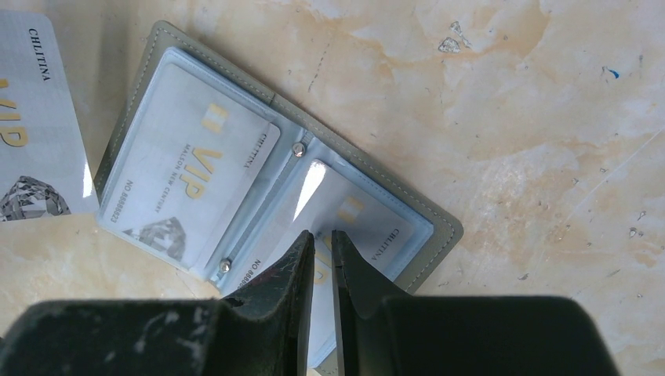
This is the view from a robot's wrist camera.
Suppose you stand behind the camera facing the same way. Which shoulder, right or left, is the white VIP card at (47, 189) farther from? Return JSON.
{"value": "right"}

Tracing a straight line with your finger from the white VIP card at (47, 189) toward the silvery credit card at (197, 149), do you move left or right? Return JSON.
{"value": "right"}

Suppose you stand behind the camera facing the same way. Which shoulder, right or left, is the silvery credit card at (197, 149) closer to? Return JSON.
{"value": "left"}

